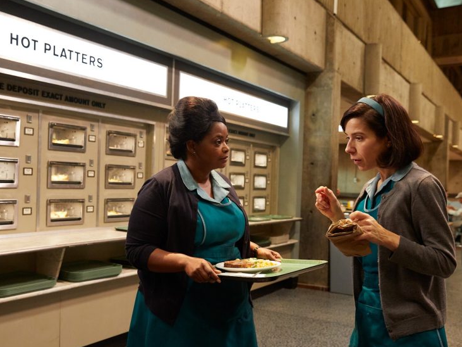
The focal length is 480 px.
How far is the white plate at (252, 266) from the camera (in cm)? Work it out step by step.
Edge pixels: (215, 265), (280, 265)
Physical span ≈ 25.0 cm
Span in the image = 280 − 215 = 65 px
Depth = focal length × physical span / span in the image = 480 × 25.0 / 65 = 184.6 cm
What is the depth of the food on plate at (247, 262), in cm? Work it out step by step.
Edge pixels: (223, 264), (277, 261)
Physical span ≈ 21.4 cm
Span in the image = √((277 − 223)² + (264 − 261)²) = 54 px
Depth = focal length × physical span / span in the image = 480 × 21.4 / 54 = 190.2 cm
